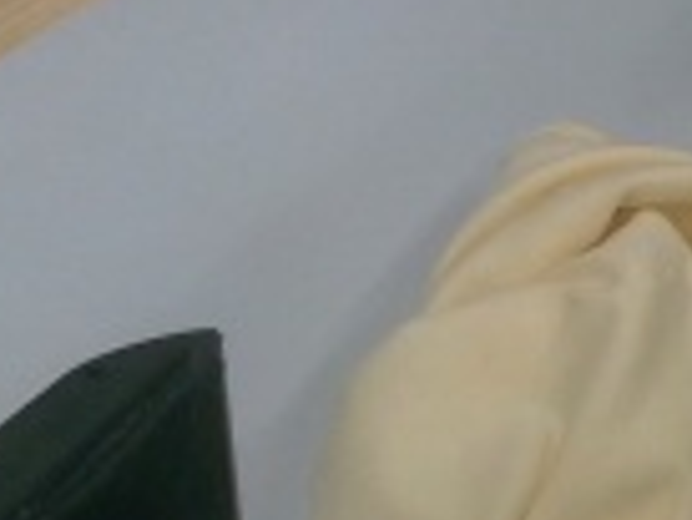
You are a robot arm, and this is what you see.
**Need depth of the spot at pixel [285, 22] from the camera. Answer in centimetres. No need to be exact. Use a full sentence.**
The range from the camera to the spot at pixel [285, 22] is 48 cm.

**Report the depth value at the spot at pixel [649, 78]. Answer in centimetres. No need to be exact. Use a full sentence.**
From the lens, the spot at pixel [649, 78] is about 43 cm away.

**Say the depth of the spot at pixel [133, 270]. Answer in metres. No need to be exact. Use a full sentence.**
The spot at pixel [133, 270] sits 0.40 m from the camera.

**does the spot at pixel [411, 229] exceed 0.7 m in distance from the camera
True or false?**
False.

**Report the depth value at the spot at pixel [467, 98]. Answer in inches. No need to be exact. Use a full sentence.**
The spot at pixel [467, 98] lies at roughly 17 in from the camera.

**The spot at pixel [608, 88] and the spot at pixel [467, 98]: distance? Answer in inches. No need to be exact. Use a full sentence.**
The vector from the spot at pixel [608, 88] to the spot at pixel [467, 98] has a length of 2 in.

